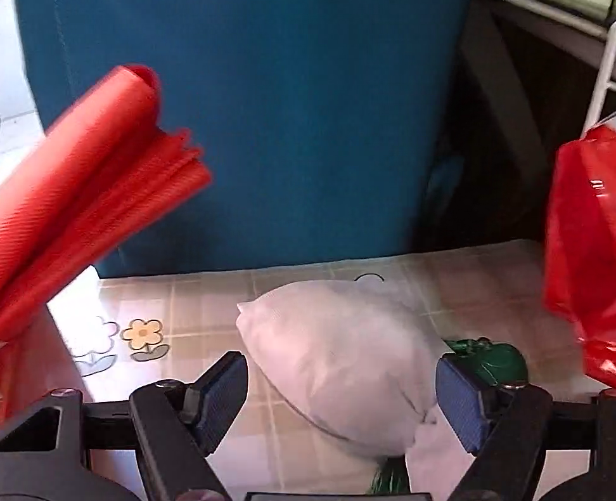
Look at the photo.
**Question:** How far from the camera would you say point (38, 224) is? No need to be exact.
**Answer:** 0.15 m

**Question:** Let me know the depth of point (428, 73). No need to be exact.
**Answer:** 0.28 m

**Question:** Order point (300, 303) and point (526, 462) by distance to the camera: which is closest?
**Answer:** Point (526, 462)

